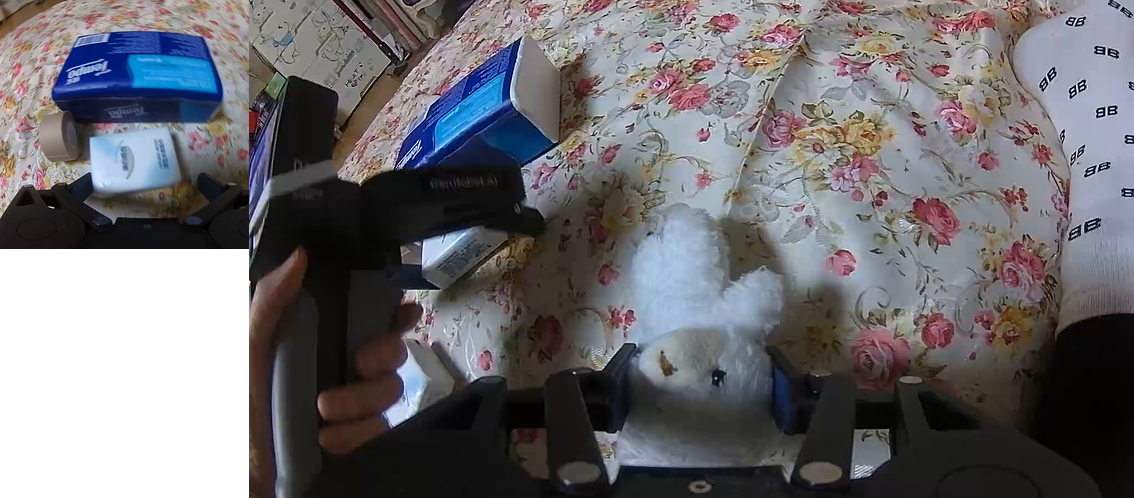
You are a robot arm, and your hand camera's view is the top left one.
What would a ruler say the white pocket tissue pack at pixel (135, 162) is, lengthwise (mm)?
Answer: 70 mm
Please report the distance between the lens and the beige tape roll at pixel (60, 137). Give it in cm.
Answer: 11.2 cm
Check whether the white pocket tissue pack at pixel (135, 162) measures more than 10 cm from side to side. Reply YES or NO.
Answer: NO
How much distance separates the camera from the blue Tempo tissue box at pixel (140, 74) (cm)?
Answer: 12.0 cm
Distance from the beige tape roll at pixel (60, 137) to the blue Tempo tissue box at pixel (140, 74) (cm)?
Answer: 8.2 cm
